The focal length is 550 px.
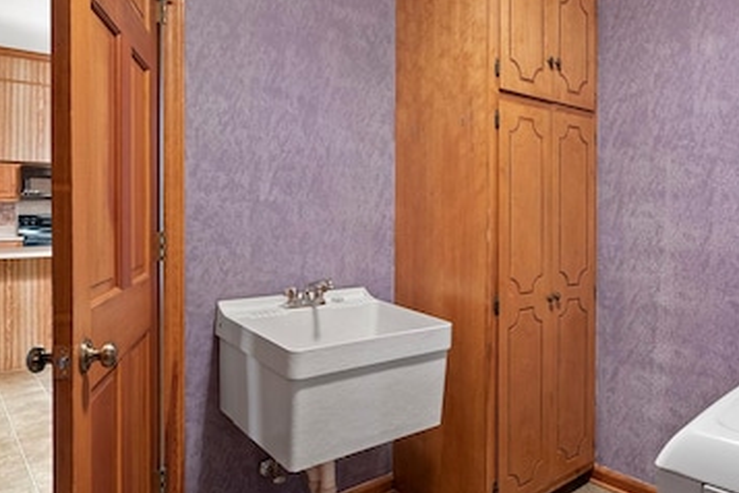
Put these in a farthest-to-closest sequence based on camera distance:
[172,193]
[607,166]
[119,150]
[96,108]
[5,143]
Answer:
[5,143] → [607,166] → [172,193] → [119,150] → [96,108]

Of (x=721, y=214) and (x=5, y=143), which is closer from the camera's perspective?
(x=721, y=214)

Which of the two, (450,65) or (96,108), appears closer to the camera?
(96,108)

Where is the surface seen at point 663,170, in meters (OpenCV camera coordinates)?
(1.21, -0.31, 2.08)

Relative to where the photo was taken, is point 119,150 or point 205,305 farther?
point 205,305

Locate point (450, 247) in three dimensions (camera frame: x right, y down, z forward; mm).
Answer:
(331, 1, 2147)

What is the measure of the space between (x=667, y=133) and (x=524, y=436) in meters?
1.35

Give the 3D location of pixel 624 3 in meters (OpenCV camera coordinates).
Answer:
(1.11, -1.07, 2.20)

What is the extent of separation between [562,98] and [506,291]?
0.85 m

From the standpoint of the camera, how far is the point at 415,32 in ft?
7.43

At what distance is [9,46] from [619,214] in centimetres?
501

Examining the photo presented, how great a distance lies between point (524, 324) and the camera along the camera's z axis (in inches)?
83.0

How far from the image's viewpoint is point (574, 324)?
90.5 inches

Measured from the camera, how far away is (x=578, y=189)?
7.46 ft

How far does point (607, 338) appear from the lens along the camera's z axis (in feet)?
7.71

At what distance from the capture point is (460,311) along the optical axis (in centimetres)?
212

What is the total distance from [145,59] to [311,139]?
0.67 metres

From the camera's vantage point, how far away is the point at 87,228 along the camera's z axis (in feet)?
3.72

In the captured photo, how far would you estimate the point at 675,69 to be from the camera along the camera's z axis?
6.63 ft

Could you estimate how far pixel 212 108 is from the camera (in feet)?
6.48

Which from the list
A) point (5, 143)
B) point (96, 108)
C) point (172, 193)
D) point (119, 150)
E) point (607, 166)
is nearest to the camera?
point (96, 108)

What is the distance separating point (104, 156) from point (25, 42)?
432 centimetres

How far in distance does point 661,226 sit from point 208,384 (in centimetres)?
184
